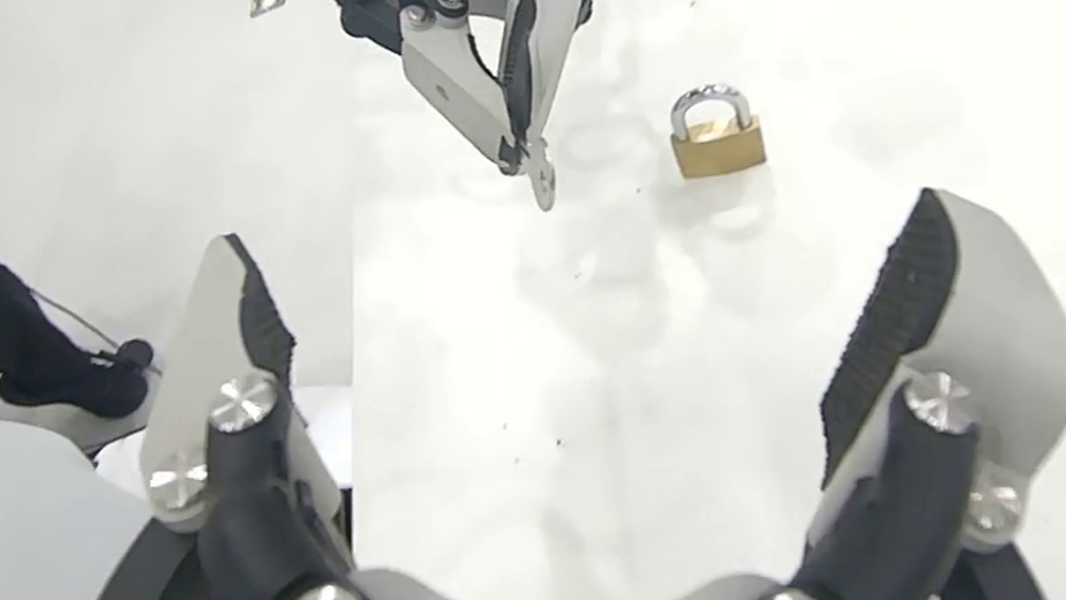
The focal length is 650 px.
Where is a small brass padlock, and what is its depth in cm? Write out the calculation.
Pixel: (710, 144)
Opposite edges: (671, 139), (758, 121)
Apparent size = sqrt((758 - 671)**2 + (139 - 121)**2) = 89 px
Actual size ~ 4.3 cm
Depth = focal length * actual size / apparent size = 650 * 4.3 / 89 = 31.4 cm
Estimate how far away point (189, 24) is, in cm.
217.2
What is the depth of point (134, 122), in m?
1.97
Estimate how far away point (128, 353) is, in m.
1.34
